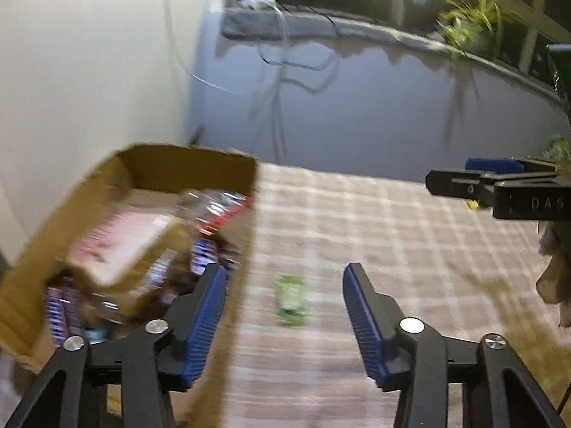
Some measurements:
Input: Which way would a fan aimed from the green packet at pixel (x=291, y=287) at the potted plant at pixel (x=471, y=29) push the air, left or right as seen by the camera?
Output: right
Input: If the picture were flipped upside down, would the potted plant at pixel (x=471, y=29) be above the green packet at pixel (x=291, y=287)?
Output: no
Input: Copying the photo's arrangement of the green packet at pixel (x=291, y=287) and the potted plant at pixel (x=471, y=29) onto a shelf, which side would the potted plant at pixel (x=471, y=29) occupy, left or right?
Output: right
